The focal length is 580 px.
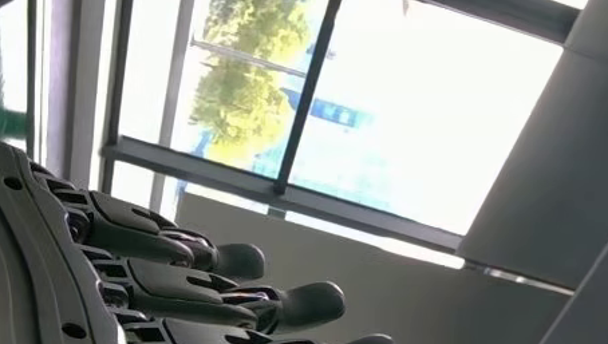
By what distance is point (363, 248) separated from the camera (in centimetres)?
237.5

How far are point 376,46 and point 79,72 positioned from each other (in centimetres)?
109.4

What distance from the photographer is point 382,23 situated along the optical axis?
6.948 ft

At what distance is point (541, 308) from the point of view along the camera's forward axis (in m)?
2.38

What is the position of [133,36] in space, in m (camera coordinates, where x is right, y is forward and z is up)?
(-0.672, 2.298, 0.536)

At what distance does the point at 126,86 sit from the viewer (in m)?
2.38

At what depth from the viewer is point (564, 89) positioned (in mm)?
1982

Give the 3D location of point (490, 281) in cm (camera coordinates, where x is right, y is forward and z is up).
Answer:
(77.6, 236.6, -45.5)

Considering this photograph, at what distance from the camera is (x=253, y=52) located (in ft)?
7.40

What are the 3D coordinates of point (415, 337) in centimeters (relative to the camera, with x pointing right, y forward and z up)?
(49.4, 252.5, -72.9)

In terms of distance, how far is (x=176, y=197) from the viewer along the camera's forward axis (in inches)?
95.67

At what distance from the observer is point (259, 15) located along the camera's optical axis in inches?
86.36

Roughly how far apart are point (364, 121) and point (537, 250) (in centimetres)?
86.1

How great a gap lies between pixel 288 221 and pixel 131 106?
80.8cm

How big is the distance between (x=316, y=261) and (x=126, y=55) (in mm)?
1131

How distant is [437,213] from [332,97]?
659 mm

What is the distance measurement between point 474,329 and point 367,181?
80.3cm

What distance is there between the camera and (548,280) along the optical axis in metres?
2.31
